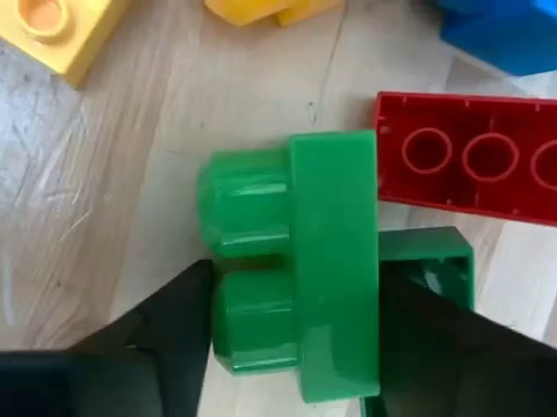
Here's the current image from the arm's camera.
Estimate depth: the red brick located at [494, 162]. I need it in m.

0.105

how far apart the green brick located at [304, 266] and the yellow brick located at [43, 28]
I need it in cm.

7.0

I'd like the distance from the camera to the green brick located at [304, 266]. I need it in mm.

82

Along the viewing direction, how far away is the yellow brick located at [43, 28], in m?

0.068

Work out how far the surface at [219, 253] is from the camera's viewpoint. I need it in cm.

8.5

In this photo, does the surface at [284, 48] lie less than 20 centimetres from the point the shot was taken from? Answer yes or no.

Yes

